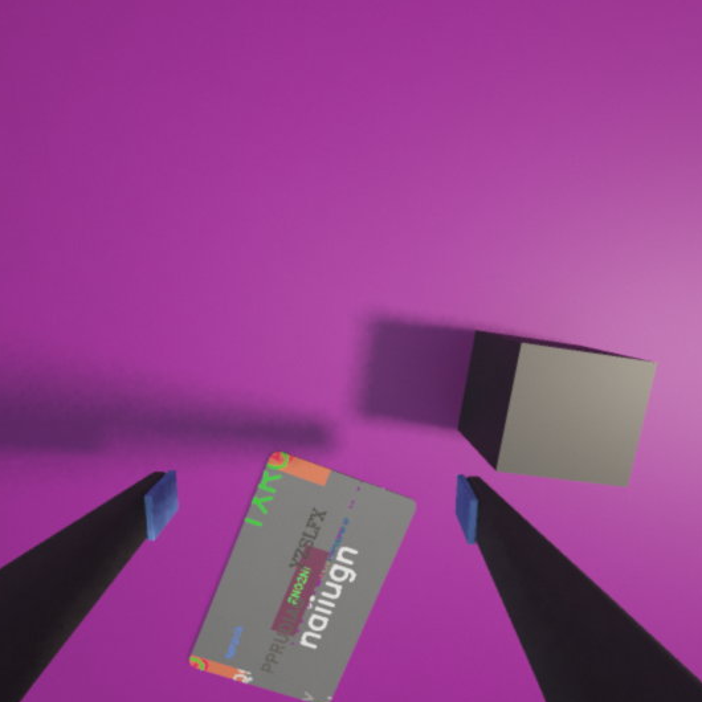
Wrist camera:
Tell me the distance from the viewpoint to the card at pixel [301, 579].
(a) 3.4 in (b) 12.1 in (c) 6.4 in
c

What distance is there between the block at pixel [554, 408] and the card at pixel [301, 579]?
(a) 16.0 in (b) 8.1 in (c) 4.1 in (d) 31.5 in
c

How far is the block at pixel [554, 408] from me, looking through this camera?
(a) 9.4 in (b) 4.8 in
b

